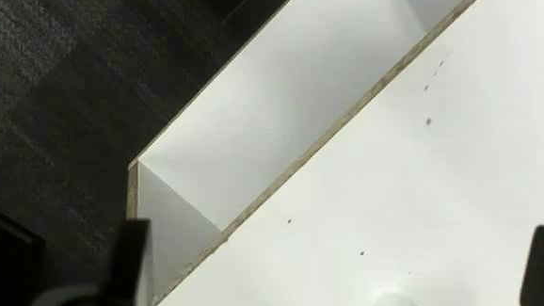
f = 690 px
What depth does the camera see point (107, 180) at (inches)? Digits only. 45.2
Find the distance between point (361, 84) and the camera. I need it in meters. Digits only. 0.653
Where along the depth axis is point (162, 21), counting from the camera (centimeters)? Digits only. 108.6
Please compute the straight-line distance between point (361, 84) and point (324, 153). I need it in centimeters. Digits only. 31.4
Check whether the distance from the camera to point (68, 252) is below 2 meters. yes
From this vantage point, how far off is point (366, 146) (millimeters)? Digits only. 352
